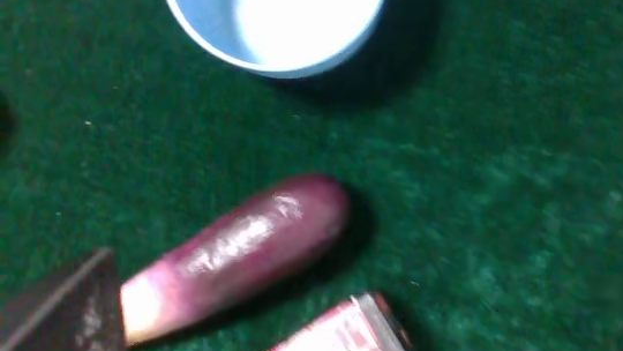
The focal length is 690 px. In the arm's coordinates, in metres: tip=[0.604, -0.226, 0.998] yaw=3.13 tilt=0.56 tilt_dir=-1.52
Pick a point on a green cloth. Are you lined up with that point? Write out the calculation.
Green cloth: at (539, 122)
Spot straight below the gripper: (394, 249)
Gap right in the image: about 0.081 m
Gap up in the image: about 0.069 m
Image right, in the arm's axes = (cos(yaw), sin(yaw)) = (cos(3.13), sin(3.13)) = (-1.000, 0.012)
Image up, in the arm's axes = (-sin(yaw), cos(yaw)) = (-0.012, -1.000)
Move = gap right * image right + gap up * image up = 0.081 * (-1.000, 0.012) + 0.069 * (-0.012, -1.000) = (-0.082, -0.068) m
Target = tip + move = (0.604, -0.226) + (-0.082, -0.068) = (0.522, -0.294) m
Distance to move = sqrt((-0.082)^2 + (-0.068)^2) = 0.107 m
Lined up (within 0.02 m)? 0.107 >= 0.02, so no
